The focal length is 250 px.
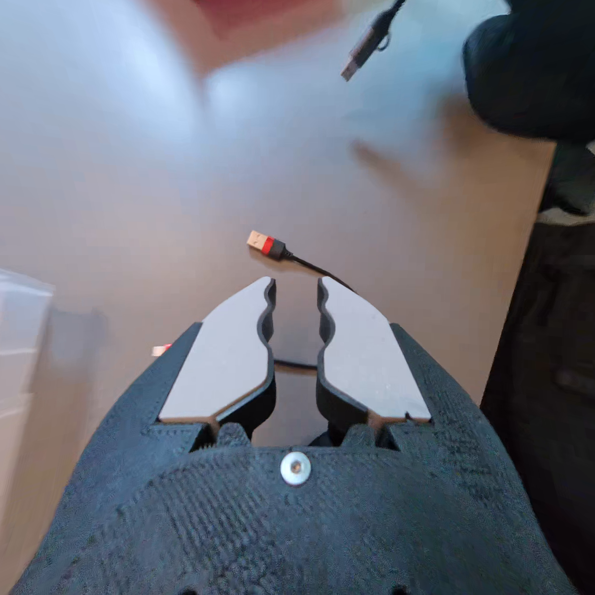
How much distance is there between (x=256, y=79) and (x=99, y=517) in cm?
29.2

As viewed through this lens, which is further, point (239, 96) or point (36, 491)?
point (239, 96)

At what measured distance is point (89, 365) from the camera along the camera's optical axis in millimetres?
167

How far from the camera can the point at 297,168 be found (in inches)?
8.48

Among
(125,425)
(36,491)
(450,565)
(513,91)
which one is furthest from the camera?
(513,91)

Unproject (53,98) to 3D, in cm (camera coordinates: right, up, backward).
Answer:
(-18.4, 15.0, -18.9)

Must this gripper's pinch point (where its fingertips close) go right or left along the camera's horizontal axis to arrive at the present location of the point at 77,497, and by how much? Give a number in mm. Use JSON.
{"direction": "left", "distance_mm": 43}

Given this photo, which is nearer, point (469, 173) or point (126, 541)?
point (126, 541)

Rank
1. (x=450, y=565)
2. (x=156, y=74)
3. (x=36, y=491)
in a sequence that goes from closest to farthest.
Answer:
1. (x=450, y=565)
2. (x=36, y=491)
3. (x=156, y=74)

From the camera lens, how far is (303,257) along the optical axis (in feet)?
0.672

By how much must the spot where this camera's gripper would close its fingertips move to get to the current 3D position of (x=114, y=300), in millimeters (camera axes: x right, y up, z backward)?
(-129, -11, -32)

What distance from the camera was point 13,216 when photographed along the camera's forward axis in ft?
0.565

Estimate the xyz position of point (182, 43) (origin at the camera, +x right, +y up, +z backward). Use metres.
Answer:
(-0.099, 0.217, -0.213)

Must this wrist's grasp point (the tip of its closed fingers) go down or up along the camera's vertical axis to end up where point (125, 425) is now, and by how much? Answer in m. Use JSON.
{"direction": "down", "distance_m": 0.040}

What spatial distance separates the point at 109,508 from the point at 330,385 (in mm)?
53

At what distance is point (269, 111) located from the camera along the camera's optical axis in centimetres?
21.9

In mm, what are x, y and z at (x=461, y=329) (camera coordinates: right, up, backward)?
(145, -28, -220)

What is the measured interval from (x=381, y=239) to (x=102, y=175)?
226mm

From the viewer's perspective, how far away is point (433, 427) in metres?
0.061

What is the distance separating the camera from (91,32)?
0.201m

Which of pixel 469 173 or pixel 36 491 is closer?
pixel 36 491

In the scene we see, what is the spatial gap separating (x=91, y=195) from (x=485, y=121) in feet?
1.208

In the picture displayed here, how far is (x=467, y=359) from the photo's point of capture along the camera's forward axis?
217 millimetres

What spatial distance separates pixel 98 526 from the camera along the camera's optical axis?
0.139ft

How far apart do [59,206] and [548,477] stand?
40.5 cm

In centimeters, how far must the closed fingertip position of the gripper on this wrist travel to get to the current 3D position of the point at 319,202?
10.3

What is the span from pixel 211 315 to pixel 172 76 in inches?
9.14
